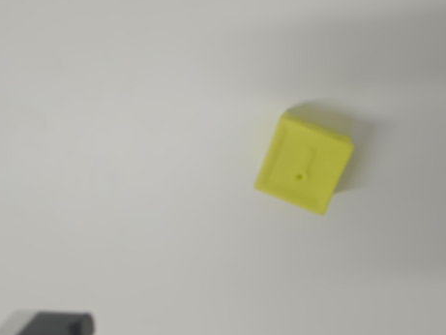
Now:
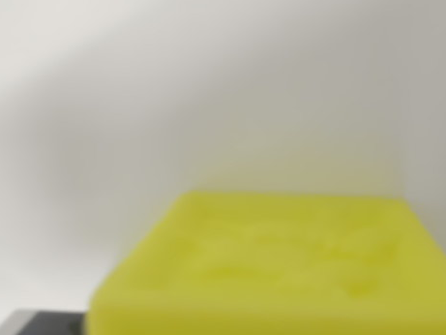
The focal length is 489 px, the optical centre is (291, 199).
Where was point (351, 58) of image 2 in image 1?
[343, 86]
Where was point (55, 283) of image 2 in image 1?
[231, 121]
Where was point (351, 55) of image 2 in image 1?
[344, 85]
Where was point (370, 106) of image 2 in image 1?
[344, 101]
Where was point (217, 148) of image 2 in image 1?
[296, 97]
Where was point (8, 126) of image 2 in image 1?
[240, 69]
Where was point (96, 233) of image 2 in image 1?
[250, 110]
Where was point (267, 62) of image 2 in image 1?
[320, 78]
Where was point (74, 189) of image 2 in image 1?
[250, 94]
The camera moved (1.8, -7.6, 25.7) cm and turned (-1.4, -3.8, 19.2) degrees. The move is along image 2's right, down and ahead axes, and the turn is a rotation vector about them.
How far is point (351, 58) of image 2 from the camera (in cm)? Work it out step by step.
Match in image 1: (343, 86)
Lens distortion: small
With the camera's turn undone = (343, 86) rotated by (1.4, 3.8, -19.2) degrees = (333, 56)
Disparity in x = 333 - 351 = -18 px
Pixels from centre = 333 - 291 = 42 px
Depth = (focal length * move right - pixels from centre * move ahead) / disparity = (489 * 1.8 - 42 * 25.7) / (-18) = (880.2 - 1079.4) / (-18) = -199.2 / (-18) = 11.1 cm
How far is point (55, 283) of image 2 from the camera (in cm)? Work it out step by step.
Match in image 1: (231, 121)
Lens distortion: small
With the camera's turn undone = (231, 121) rotated by (1.4, 3.8, -19.2) degrees = (239, 128)
Disparity in x = 239 - 55 = 184 px
Pixels from centre = 239 - 291 = -52 px
Depth = (focal length * move right - pixels from centre * move ahead) / disparity = (489 * 1.8 - (-52) * 25.7) / 184 = (880.2 - (-1336.4)) / 184 = 2216.6 / 184 = 12.0 cm
